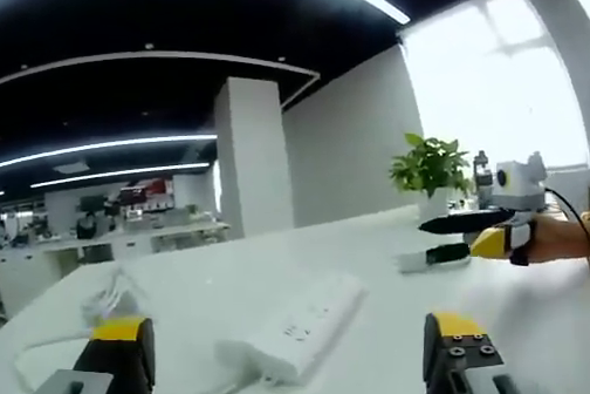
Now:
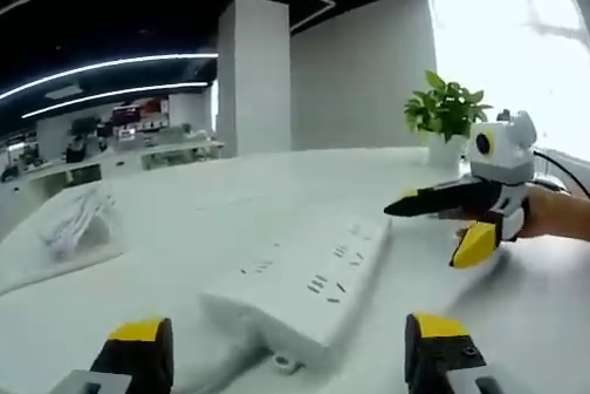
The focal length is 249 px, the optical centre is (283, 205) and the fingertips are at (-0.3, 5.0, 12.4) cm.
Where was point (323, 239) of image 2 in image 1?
[311, 297]
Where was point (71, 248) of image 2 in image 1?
[106, 315]
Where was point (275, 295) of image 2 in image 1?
[264, 337]
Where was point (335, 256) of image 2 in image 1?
[318, 307]
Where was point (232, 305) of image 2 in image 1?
[234, 344]
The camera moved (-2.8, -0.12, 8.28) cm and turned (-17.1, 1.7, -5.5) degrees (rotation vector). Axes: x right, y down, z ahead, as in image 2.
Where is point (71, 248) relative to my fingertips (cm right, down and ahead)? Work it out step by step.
Same point in image 1: (106, 315)
Lens distortion: too large to triangulate
Depth by eye ≈ 21.3 cm
Right of the camera ≈ -25.2 cm
Down from the camera ≈ 5.0 cm
From the fingertips = (right, down, depth) - fingertips = (-25.2, 5.0, 21.3) - (-0.3, 5.0, 12.4) = (-24.9, 0.0, 8.9) cm
Between the fingers? no
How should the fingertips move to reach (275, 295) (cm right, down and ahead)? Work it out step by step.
Same point in image 1: (264, 337)
Lens distortion: too large to triangulate
Depth by eye ≈ 14.2 cm
Right of the camera ≈ -0.5 cm
Down from the camera ≈ 5.4 cm
From the fingertips = (right, down, depth) - fingertips = (-0.5, 5.4, 14.2) - (-0.3, 5.0, 12.4) = (-0.2, 0.4, 1.8) cm
Between the fingers? no
